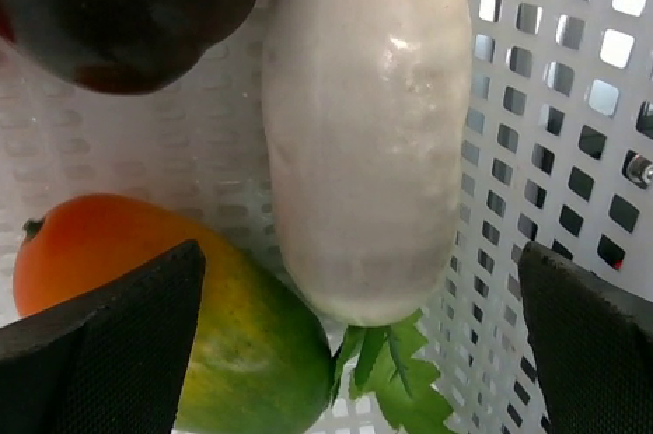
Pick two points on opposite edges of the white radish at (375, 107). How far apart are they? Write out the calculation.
Actual size: about 5.4 cm
Edges: (264, 107), (467, 107)
Apparent size = 467 - 264 = 203 px
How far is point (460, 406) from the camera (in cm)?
20.9
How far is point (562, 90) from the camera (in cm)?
13.5
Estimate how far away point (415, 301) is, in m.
0.172
